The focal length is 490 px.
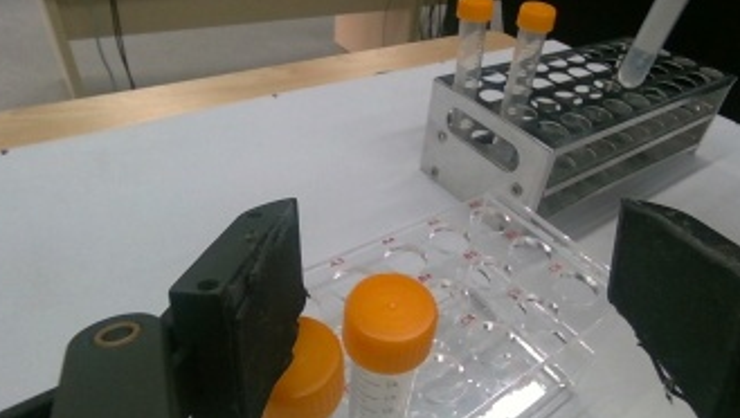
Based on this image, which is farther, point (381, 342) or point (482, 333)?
point (482, 333)

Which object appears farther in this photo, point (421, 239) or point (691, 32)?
point (691, 32)

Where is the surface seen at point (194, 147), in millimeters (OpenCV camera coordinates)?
(-128, -45, 372)

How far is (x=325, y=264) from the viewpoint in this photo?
18.8 centimetres

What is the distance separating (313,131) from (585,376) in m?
0.271

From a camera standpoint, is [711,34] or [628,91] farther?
[711,34]

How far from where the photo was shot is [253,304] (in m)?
0.071

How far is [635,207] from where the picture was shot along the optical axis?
93mm

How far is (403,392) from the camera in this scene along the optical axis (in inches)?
4.50

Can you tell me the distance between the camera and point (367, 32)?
2.016m

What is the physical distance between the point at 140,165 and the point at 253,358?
1.041 ft

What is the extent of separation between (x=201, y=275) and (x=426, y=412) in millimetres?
100

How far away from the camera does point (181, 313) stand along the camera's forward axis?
0.067 metres

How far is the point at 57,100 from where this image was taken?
178.8 centimetres

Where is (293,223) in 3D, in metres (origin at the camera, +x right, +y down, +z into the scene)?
(-0.014, 0.003, 0.091)

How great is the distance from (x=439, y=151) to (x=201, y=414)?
0.291 m

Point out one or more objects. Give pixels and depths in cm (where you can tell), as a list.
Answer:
- clear plastic rack (500, 293)
- metal rack (576, 124): 28.9 cm

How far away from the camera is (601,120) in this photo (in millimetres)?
300
